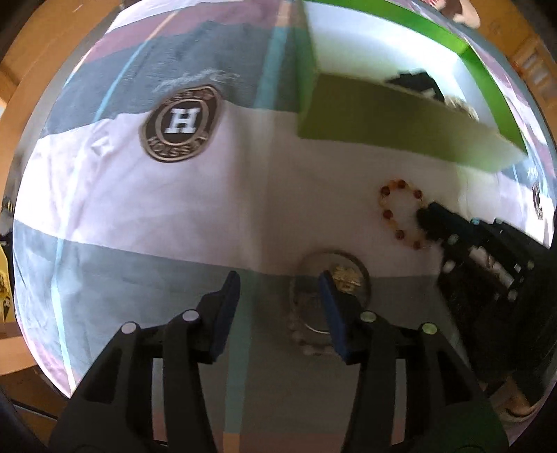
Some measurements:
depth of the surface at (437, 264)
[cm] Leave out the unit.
15.0
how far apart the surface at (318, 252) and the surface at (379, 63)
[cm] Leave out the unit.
23.6
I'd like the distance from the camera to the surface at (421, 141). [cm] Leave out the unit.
14.4
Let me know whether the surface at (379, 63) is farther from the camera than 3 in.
Yes
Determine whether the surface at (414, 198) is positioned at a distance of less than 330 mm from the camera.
Yes
